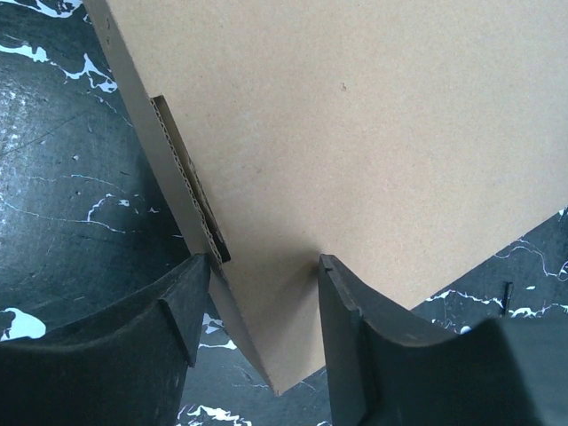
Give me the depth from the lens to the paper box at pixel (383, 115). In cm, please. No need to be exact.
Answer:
15 centimeters
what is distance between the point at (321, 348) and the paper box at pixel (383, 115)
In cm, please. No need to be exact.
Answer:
10 centimeters
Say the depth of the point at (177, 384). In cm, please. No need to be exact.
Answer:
10 centimeters
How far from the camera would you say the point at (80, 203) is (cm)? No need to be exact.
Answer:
17 centimeters
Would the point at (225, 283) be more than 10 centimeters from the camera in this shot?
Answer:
yes
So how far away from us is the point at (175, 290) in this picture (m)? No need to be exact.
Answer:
0.10 meters
